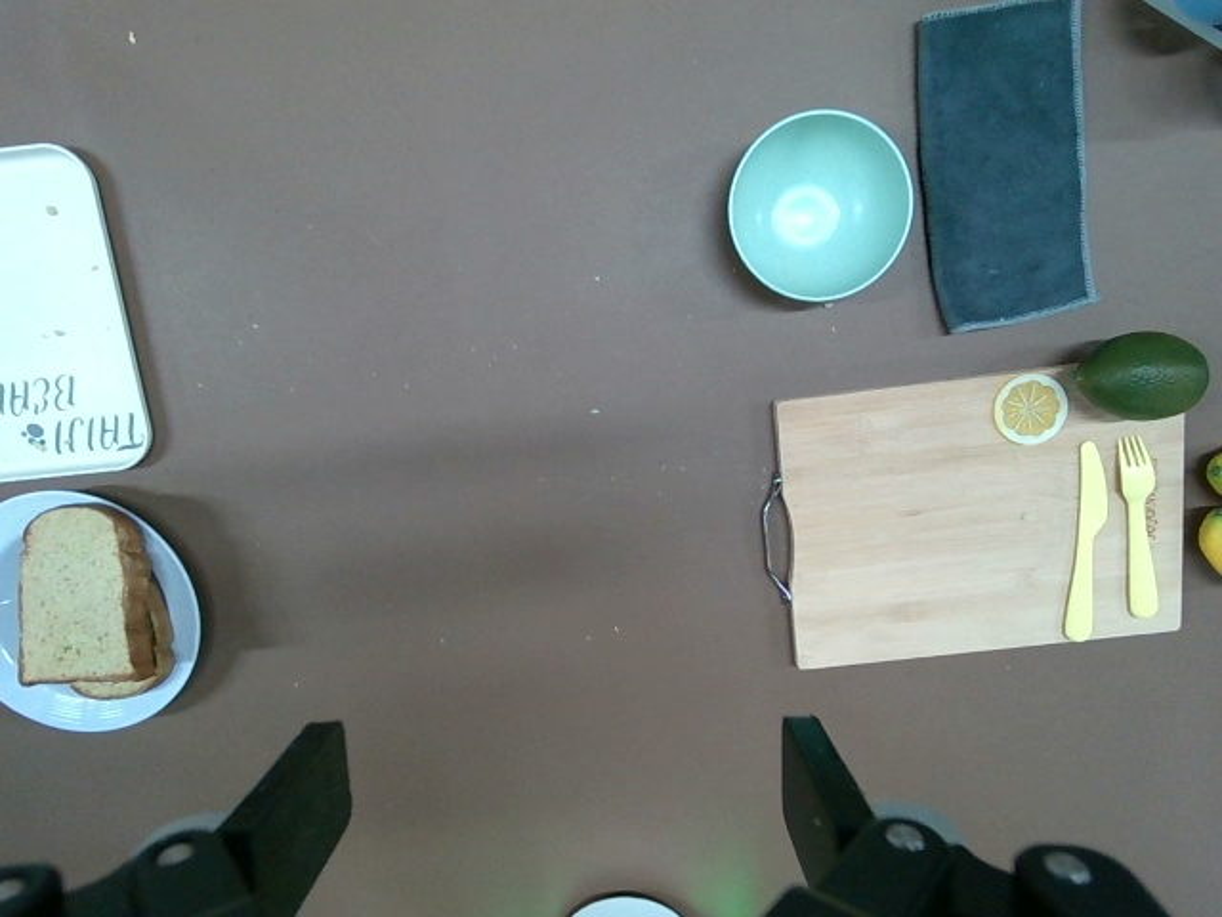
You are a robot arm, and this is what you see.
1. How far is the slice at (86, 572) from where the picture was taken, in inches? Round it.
The camera is 23in from the slice at (86, 572).
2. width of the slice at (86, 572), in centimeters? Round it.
I'd say 11cm.
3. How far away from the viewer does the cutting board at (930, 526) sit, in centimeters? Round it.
Around 62cm.
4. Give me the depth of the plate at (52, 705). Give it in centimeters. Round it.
I'd estimate 65cm.
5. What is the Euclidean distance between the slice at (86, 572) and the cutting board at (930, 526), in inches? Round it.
About 27in apart.
